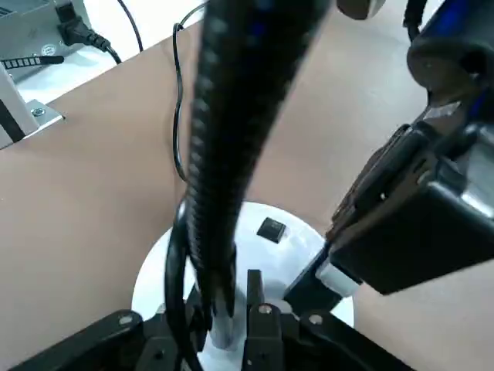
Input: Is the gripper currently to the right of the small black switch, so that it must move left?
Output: No
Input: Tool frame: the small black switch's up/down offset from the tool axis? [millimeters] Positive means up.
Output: 13
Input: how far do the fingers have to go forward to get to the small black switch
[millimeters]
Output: 65
